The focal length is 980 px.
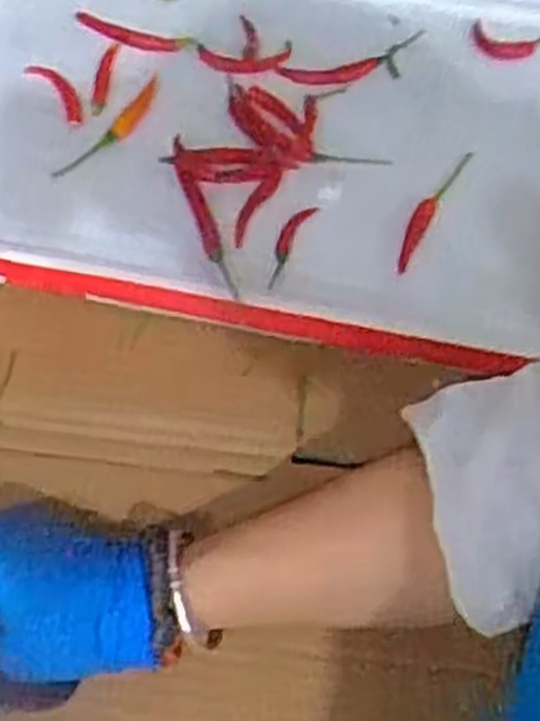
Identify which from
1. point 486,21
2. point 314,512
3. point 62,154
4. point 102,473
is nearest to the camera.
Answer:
point 314,512

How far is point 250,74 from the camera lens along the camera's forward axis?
0.625 m

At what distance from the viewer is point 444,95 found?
0.640 meters

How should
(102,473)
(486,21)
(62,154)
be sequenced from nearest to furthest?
(102,473) < (62,154) < (486,21)

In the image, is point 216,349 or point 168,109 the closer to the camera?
point 216,349

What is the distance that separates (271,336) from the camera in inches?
21.40

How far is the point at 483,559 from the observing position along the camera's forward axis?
1.383ft

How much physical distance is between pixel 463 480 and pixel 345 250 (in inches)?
7.57

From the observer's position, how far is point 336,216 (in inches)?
22.99

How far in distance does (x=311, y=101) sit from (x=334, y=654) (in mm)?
335

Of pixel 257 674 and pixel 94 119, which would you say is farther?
pixel 94 119

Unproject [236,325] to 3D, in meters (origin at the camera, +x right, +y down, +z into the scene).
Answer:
(-0.019, -0.019, 0.542)

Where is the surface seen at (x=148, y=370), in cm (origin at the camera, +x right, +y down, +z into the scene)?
(-6.7, 0.5, 54.0)

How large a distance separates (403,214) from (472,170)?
5.7 centimetres

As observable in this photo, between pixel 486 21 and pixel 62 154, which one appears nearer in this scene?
pixel 62 154

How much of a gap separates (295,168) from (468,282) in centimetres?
12.6

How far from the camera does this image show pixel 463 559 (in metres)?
0.424

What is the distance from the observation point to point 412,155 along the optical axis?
610 millimetres

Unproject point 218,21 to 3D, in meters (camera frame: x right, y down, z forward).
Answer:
(-0.035, -0.232, 0.652)

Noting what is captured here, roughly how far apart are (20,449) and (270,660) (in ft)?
0.551

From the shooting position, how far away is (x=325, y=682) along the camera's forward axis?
488 millimetres

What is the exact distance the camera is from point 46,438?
1.734ft

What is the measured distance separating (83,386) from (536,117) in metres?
0.334
